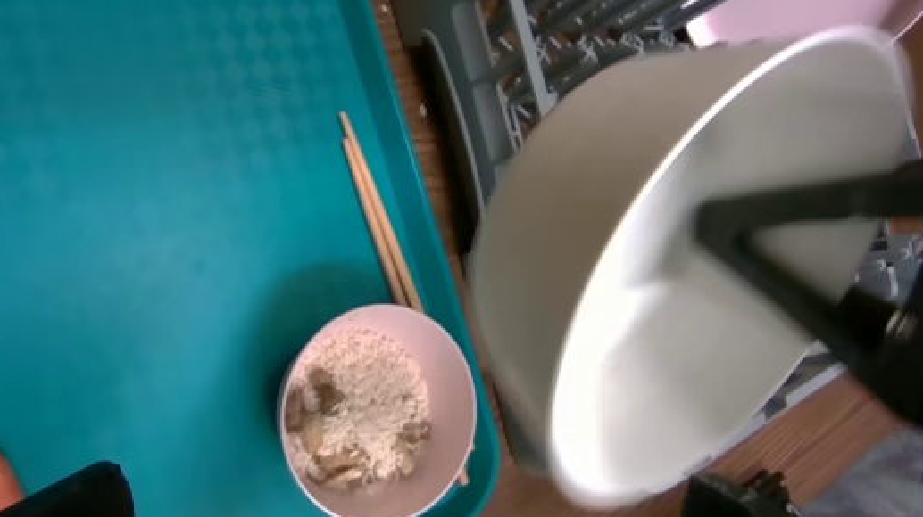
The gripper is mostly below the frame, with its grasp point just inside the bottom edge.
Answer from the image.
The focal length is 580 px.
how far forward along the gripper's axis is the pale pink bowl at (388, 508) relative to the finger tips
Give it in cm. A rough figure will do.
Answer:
About 17 centimetres along the axis.
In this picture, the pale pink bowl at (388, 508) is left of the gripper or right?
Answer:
Left.
